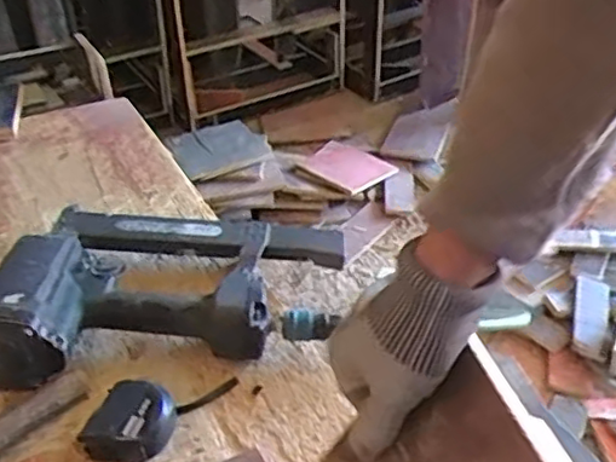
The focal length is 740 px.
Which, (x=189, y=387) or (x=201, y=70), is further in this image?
(x=201, y=70)

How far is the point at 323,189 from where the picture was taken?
1887 millimetres

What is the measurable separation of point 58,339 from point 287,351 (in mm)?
201

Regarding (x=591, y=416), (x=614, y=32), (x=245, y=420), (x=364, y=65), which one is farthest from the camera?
(x=364, y=65)

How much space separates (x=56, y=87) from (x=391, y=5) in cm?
143.1

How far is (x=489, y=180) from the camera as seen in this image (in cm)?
40.7

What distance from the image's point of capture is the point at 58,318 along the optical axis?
0.61 metres

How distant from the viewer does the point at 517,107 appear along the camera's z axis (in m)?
0.40

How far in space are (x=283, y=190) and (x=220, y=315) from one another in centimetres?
114.9

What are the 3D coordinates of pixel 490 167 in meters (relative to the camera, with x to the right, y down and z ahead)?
(0.098, -0.034, 0.407)

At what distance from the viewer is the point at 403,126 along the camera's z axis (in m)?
2.35

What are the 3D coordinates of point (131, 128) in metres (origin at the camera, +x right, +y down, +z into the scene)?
(-0.237, -0.137, 0.989)

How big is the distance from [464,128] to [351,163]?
5.321 feet

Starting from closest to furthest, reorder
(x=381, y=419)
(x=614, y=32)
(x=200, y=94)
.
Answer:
1. (x=614, y=32)
2. (x=381, y=419)
3. (x=200, y=94)

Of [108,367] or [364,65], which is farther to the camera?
[364,65]

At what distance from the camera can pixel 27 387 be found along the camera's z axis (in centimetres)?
61.4

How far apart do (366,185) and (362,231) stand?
0.16m

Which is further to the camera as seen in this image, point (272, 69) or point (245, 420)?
point (272, 69)

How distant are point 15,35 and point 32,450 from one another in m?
1.18

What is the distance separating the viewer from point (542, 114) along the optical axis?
40.2 cm

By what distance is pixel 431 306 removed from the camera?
1.375 ft

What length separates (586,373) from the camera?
150.6 cm

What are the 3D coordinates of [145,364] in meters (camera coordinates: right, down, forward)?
(-0.144, 0.119, 0.657)
